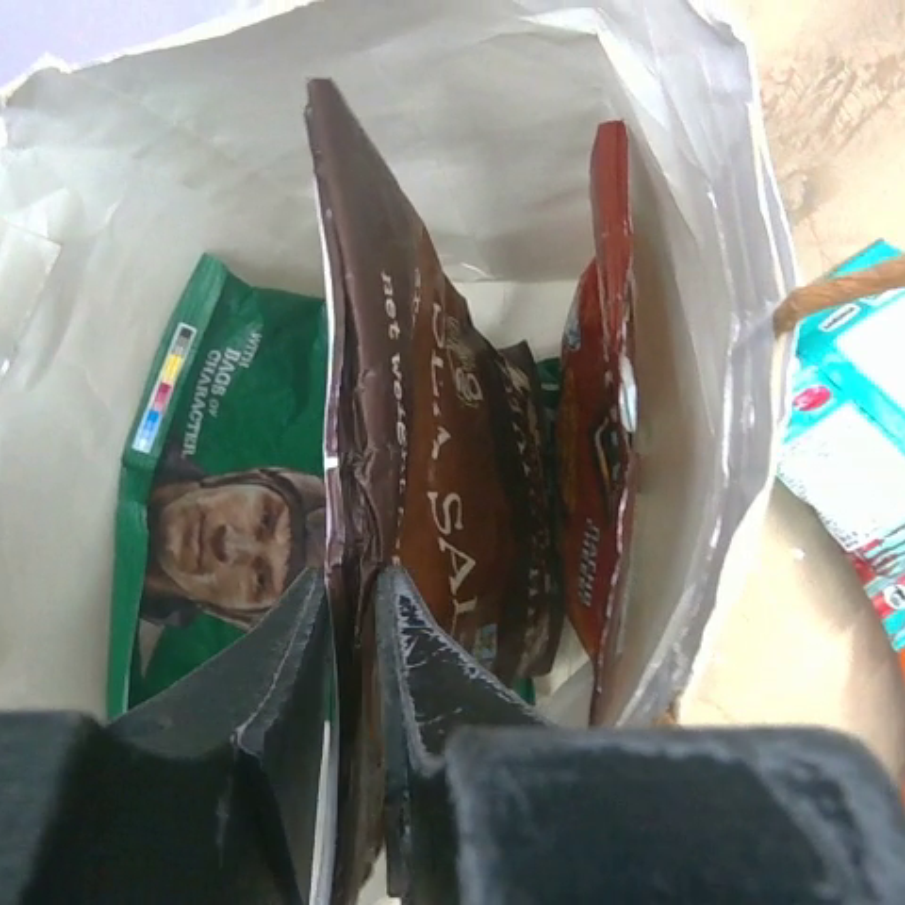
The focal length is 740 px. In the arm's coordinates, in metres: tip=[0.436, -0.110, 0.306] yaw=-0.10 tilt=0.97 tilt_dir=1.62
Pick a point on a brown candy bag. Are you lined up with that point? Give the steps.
Brown candy bag: pixel (436, 481)
Going straight down, the gripper lands at: (480, 563)
Gap right in the image: about 0.012 m (measured parallel to the ground, though from here the point appears left of the landing spot)
Gap up in the image: about 0.022 m
Image right, in the arm's axes = (cos(yaw), sin(yaw)) = (cos(-0.10), sin(-0.10)) = (0.995, -0.100)
Image up, in the arm's axes = (-sin(yaw), cos(yaw)) = (0.100, 0.995)
Move = gap right * image right + gap up * image up = 0.012 * (0.995, -0.100) + 0.022 * (0.100, 0.995) = (0.014, 0.021) m
New position = tip + move = (0.436, -0.110) + (0.014, 0.021) = (0.450, -0.089) m
Distance to move = sqrt(0.014^2 + 0.021^2) = 0.025 m
Lined up (within 0.02 m)? 0.025 >= 0.02, so no
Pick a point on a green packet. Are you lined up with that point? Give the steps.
Green packet: pixel (223, 491)
Going straight down, the gripper lands at: (480, 563)
Gap right in the image: about -0.103 m
Gap up in the image: about 0.033 m
Image right, in the arm's axes = (cos(yaw), sin(yaw)) = (cos(-0.10), sin(-0.10)) = (0.995, -0.100)
Image up, in the arm's axes = (-sin(yaw), cos(yaw)) = (0.100, 0.995)
Move = gap right * image right + gap up * image up = -0.103 * (0.995, -0.100) + 0.033 * (0.100, 0.995) = (-0.099, 0.043) m
New position = tip + move = (0.436, -0.110) + (-0.099, 0.043) = (0.337, -0.067) m
Distance to move = sqrt((-0.099)^2 + 0.043^2) = 0.108 m
Lined up (within 0.02 m)? 0.108 >= 0.02, so no
